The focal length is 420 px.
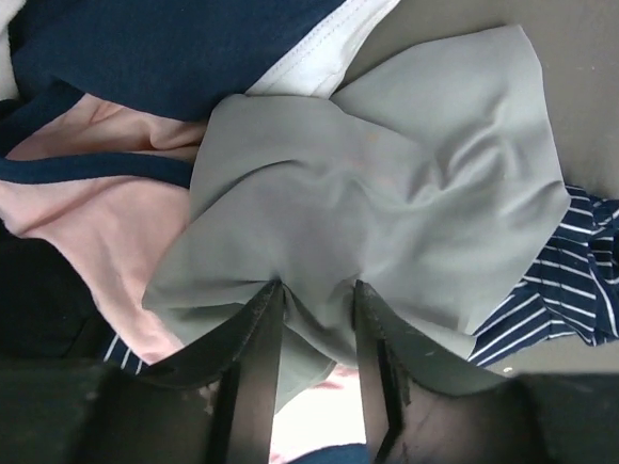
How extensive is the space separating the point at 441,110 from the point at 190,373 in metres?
0.12

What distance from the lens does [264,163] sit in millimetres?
130

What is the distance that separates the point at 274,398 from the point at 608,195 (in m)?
0.15

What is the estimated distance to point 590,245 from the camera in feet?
0.47

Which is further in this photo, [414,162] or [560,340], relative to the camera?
[560,340]

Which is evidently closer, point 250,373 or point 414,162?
point 250,373

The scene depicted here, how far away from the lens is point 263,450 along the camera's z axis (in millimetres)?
107

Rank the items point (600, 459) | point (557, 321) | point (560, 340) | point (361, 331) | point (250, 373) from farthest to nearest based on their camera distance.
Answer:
point (560, 340) → point (557, 321) → point (361, 331) → point (250, 373) → point (600, 459)

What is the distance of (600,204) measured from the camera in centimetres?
14.4

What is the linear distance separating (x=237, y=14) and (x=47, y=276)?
0.09m

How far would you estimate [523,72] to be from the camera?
5.52 inches

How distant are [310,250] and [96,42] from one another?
87 mm

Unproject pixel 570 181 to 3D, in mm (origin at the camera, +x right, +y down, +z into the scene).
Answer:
(105, -20, 166)

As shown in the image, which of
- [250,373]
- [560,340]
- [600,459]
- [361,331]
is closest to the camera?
[600,459]

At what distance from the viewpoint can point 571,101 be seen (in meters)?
0.16

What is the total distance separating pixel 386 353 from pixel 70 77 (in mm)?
117

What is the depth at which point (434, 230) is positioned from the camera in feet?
0.47

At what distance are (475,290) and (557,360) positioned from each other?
0.278 ft

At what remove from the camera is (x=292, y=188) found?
0.430ft

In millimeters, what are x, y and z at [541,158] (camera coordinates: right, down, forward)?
(81, -26, 144)

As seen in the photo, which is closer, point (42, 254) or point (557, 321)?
point (42, 254)

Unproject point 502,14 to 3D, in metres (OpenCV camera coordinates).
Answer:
(0.069, -0.078, 0.149)

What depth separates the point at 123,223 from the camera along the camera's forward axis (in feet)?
0.44
